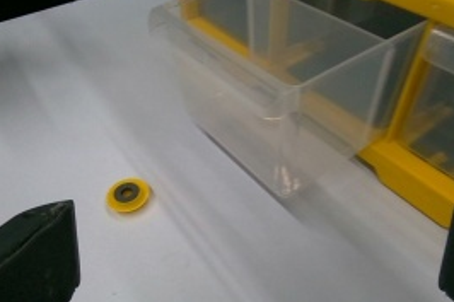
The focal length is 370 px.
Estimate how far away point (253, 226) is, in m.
0.23
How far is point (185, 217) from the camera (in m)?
0.24
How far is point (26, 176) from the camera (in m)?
0.28
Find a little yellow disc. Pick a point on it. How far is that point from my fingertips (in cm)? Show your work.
Where the fingertips would meet: pixel (250, 212), depth ≈ 11.2 cm
Little yellow disc: pixel (127, 197), depth ≈ 25.1 cm
Ahead = object depth - fingertip depth = 25.1 - 11.2 = 13.9 cm
Right of the fingertips ≈ -7.2 cm
Down from the fingertips ≈ 0.0 cm
Distance = sqrt(ahead^2 + right^2 + down^2) = sqrt(13.9^2 + (-7.2)^2 + 0.0^2) = 15.7 cm
